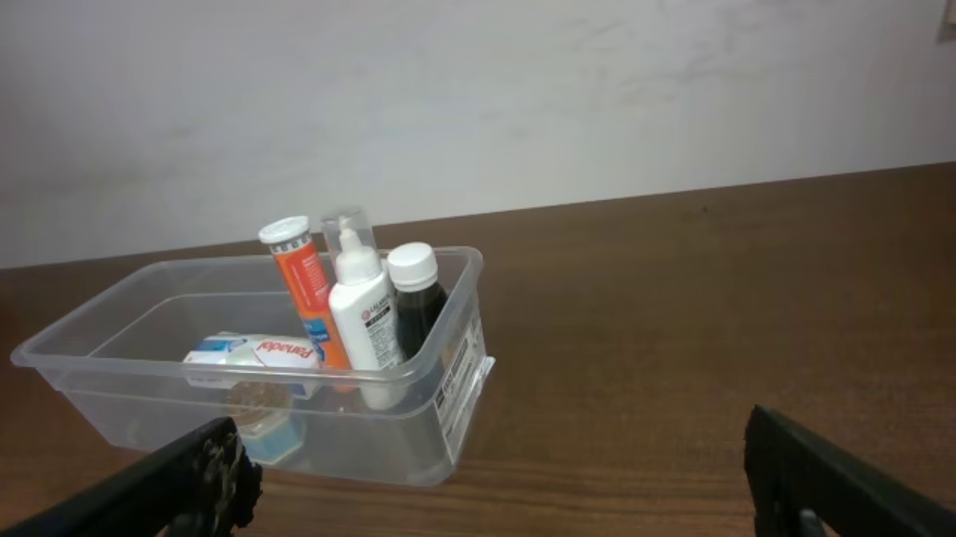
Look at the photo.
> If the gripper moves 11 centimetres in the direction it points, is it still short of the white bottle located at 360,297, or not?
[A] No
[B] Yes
B
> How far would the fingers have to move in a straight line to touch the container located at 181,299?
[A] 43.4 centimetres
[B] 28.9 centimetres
A
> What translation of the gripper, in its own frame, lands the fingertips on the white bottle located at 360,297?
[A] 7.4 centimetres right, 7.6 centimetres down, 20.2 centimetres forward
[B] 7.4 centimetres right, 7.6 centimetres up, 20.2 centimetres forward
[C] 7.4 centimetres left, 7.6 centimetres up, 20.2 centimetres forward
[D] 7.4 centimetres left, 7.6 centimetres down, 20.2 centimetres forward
D
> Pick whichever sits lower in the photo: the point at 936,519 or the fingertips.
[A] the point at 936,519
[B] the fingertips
A
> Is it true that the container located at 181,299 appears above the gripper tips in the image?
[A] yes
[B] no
A
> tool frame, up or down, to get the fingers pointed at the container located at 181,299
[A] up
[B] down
B
